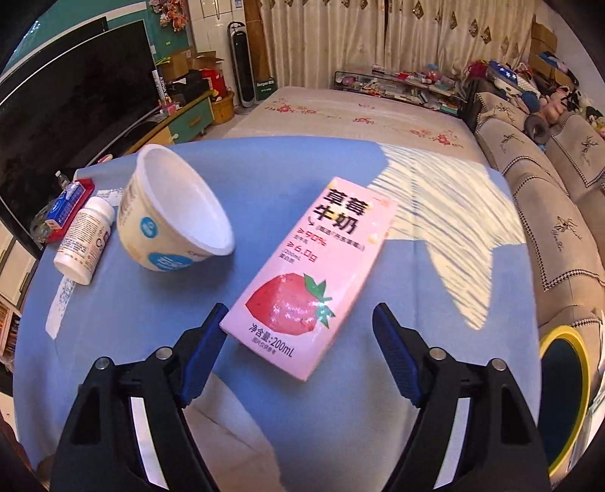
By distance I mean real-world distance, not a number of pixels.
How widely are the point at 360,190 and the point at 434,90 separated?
2.240 metres

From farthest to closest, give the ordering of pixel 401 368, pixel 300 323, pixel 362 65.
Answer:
pixel 362 65
pixel 300 323
pixel 401 368

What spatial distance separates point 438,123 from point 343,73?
1.059 metres

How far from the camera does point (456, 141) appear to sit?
124.2 centimetres

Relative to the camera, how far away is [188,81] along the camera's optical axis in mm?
1328

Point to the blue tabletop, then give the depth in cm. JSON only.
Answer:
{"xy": [435, 303], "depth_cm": 13.7}

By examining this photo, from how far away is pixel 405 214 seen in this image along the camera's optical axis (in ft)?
0.564

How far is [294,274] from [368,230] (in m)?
0.050

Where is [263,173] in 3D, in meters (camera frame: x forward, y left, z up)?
(0.204, 0.034, 0.067)

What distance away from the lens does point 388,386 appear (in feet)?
0.366

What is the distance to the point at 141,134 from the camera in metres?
1.130

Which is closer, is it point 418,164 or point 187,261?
point 187,261

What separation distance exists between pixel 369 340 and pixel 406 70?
265.4 cm

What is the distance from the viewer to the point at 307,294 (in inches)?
4.23

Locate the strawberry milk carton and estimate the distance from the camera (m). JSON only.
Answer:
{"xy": [310, 288], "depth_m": 0.109}

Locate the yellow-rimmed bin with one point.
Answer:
(563, 401)

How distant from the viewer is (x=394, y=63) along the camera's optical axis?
1.674 m

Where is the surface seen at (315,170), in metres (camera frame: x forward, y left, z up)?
(0.199, -0.013, 0.069)

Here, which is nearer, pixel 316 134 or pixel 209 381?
pixel 209 381

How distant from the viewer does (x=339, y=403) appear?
0.109 metres
